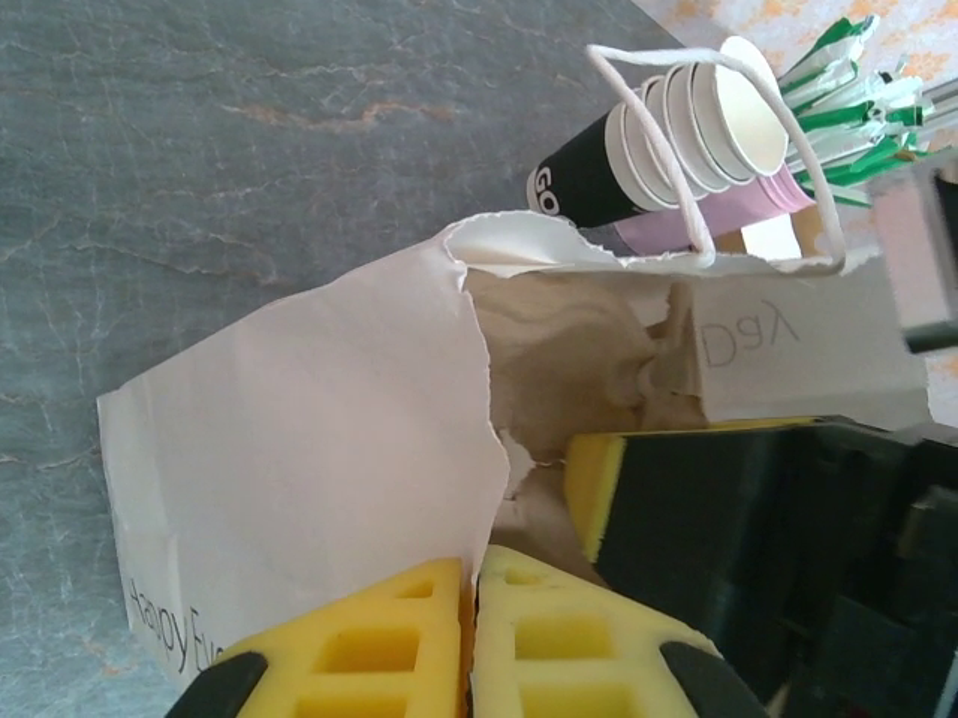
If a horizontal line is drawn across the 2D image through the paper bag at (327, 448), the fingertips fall below it.
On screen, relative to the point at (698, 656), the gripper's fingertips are higher.
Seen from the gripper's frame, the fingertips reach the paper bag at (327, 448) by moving 1.2in to the left, 0.3in up and 1.0in forward.
